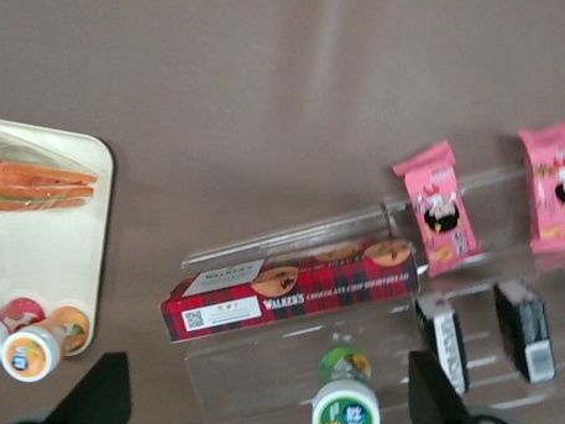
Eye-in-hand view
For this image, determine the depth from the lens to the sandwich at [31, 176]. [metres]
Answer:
0.495 m
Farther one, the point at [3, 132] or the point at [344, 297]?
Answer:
the point at [3, 132]
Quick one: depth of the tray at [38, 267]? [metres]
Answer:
0.583 m
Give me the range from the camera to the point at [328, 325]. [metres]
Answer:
0.550 m
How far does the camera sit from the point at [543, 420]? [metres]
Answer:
0.545 m
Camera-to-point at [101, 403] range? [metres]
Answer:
0.124 m
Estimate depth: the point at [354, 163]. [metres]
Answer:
0.524 m
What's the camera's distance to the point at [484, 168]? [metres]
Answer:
0.509 m
